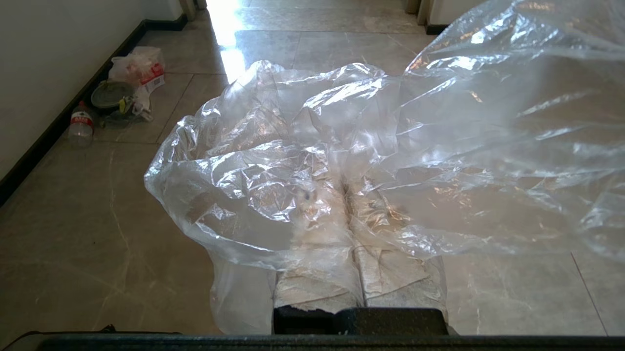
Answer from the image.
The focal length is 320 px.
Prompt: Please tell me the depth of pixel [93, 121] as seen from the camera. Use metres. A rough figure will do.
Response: From where the picture was taken, pixel [93, 121] is about 1.10 metres away.

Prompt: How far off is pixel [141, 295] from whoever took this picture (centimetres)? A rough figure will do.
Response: Seen from the camera, pixel [141, 295] lies at a depth of 74 centimetres.

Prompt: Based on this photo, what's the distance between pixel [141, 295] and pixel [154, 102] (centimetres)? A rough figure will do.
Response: Measured in 3D, the distance from pixel [141, 295] to pixel [154, 102] is 75 centimetres.

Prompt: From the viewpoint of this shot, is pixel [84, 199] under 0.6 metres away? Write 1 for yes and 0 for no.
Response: 0

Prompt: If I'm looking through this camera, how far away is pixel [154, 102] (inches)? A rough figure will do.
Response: In camera coordinates, pixel [154, 102] has a depth of 47 inches.

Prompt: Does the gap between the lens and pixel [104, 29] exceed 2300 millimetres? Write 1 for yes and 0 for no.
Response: 0

